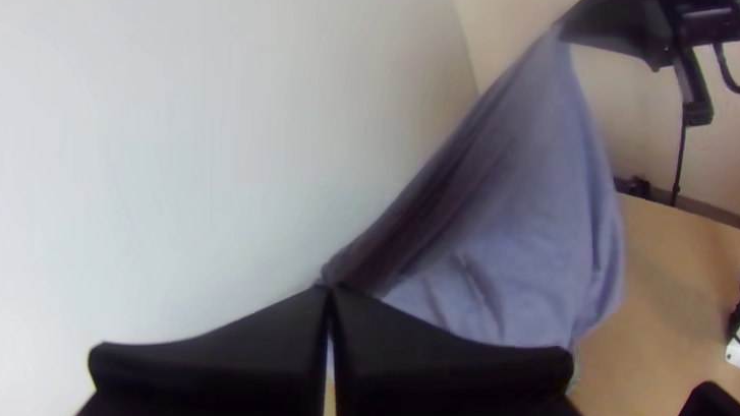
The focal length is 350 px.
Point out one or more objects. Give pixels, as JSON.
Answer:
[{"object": "t-shirt", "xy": [514, 218]}]

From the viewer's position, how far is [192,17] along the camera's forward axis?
1.124 feet

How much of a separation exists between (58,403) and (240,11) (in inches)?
27.42

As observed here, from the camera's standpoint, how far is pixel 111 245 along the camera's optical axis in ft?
1.17

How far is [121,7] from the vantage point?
297 mm

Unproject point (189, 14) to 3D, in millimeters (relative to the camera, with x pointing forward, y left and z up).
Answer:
(340, 213, 239)

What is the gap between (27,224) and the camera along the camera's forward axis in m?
0.29

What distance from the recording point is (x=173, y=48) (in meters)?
0.34

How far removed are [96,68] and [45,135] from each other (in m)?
0.11

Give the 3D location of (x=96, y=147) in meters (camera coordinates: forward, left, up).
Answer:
(0.325, 0.328, 0.073)

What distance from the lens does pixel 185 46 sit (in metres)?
0.35

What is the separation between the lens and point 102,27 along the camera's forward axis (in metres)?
0.29

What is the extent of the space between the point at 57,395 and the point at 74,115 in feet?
1.54

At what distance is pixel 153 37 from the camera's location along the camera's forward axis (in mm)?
327

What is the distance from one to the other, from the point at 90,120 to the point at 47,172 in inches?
3.63
